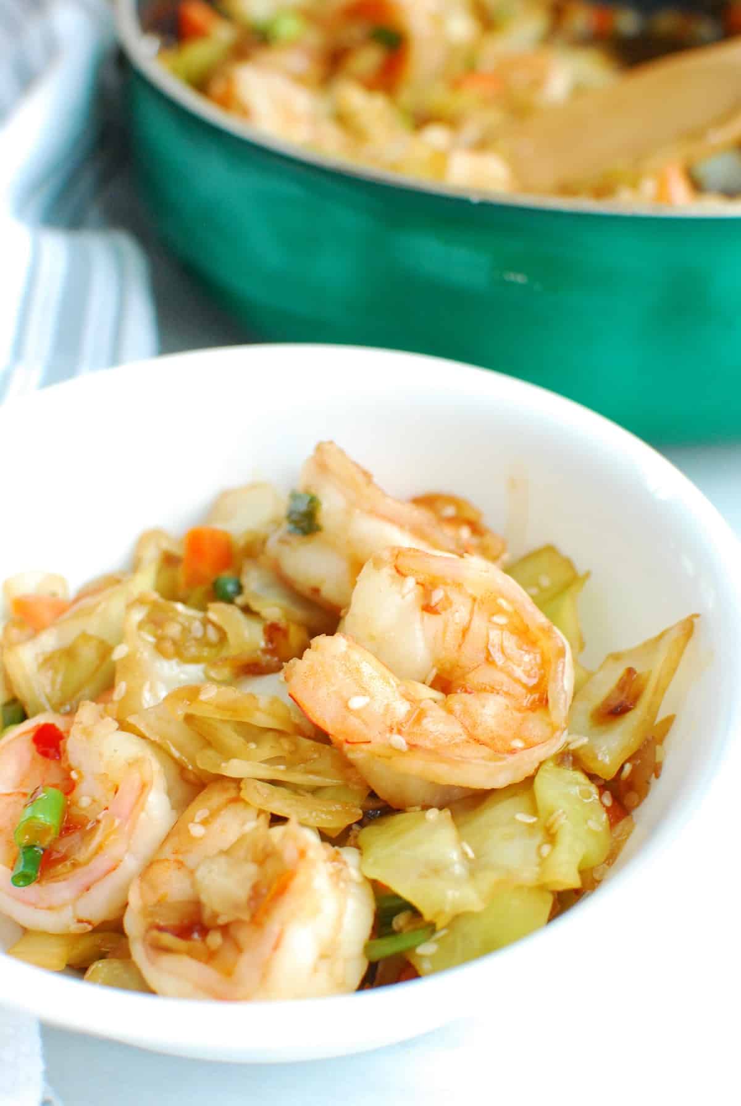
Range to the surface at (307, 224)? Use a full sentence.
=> The distance from the camera to the surface at (307, 224) is 0.420 meters.
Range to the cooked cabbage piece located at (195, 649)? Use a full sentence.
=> The distance from the camera to the cooked cabbage piece located at (195, 649) is 0.327 meters.
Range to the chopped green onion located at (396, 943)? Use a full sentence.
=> The distance from the camera to the chopped green onion located at (396, 943) is 0.275 meters.
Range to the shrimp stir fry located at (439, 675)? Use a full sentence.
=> The distance from the camera to the shrimp stir fry located at (439, 675) is 0.305 meters.
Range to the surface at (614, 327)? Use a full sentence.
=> The distance from the camera to the surface at (614, 327) is 0.407 meters.
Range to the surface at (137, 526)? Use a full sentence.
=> The distance from the camera to the surface at (137, 526) is 0.358 meters.
